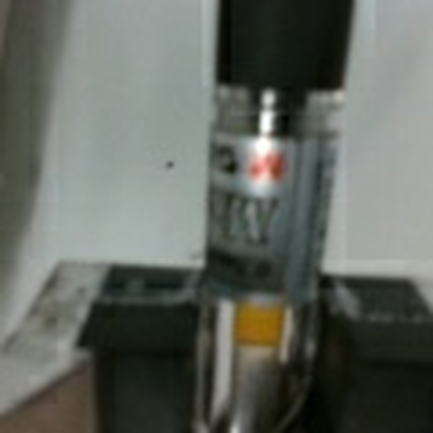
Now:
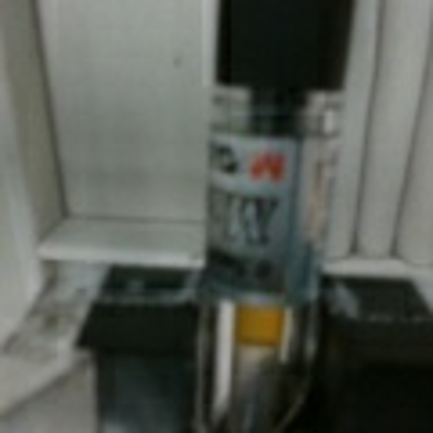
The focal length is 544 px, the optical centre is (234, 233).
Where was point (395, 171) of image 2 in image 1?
out of view
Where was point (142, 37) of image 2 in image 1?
out of view
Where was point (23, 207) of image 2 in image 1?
out of view
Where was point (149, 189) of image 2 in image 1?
out of view
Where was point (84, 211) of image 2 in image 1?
out of view
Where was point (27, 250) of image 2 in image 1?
out of view
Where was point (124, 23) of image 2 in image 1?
out of view
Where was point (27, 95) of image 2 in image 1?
out of view
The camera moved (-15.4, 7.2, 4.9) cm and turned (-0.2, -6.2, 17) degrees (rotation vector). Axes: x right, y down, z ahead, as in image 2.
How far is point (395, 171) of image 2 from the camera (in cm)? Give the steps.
In image 1: out of view, so can't triangulate
Depth ~ 12.5 cm
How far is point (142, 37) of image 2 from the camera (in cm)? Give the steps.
In image 1: out of view, so can't triangulate
Depth ~ 12.7 cm
